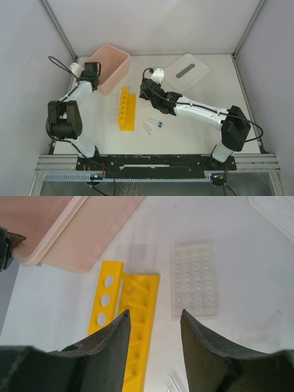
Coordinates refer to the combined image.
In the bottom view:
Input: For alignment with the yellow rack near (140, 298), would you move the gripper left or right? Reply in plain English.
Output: To bring the tool in line with the yellow rack near (140, 298), nudge it left.
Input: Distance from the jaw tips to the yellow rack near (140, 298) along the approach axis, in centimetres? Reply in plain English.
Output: The approach-axis offset between the TCP and the yellow rack near (140, 298) is 13.2 cm.
